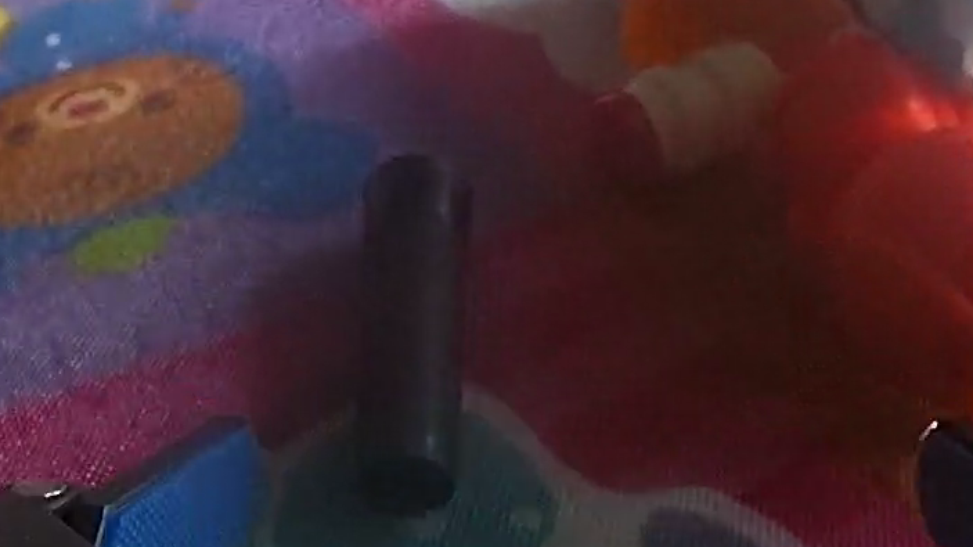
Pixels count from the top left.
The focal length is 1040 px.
How wide does the hand have to open to take the black cylinder @ (415, 201)? A rough figure will do.
2 centimeters
How far is the black cylinder @ (415, 201) from me, looking through this camera? A rough figure will do.
20 centimeters
